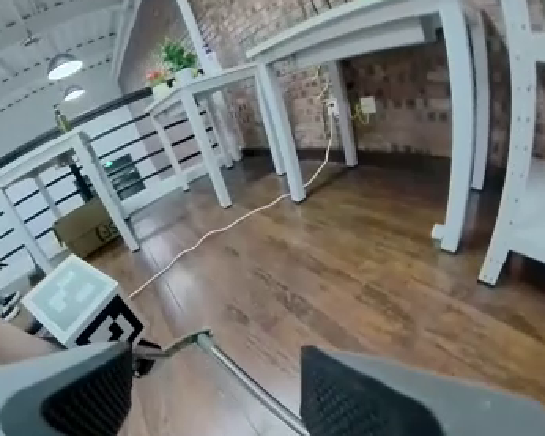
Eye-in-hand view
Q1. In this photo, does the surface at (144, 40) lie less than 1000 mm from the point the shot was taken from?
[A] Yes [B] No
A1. B

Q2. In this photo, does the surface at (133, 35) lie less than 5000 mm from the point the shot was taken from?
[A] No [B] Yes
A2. B

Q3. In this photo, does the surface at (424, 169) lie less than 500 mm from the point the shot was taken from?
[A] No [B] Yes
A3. A

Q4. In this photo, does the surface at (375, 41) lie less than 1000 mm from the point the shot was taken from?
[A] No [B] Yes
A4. B

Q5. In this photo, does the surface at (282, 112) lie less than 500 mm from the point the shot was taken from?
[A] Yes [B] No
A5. B

